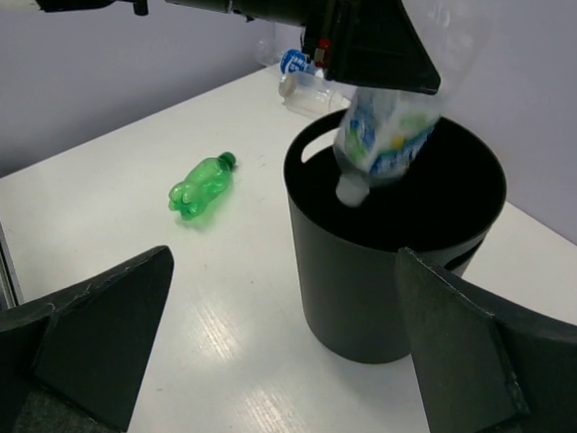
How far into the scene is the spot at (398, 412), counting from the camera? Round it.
About 0.44m

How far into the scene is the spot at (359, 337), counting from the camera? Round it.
About 0.42m

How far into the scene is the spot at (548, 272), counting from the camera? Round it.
About 0.55m

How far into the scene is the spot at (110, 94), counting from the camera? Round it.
About 0.83m

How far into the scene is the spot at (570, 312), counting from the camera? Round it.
About 0.51m

